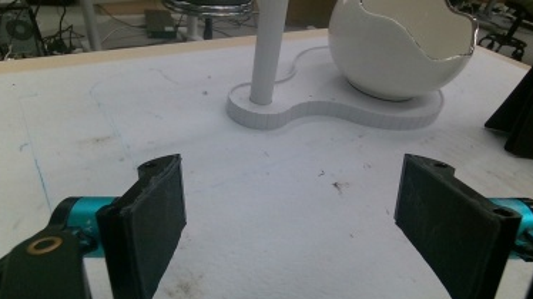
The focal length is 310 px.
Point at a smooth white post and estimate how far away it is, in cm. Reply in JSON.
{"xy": [268, 39], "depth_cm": 24.0}
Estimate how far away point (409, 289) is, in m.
0.171
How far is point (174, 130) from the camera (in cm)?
24.9
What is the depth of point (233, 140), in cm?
25.1
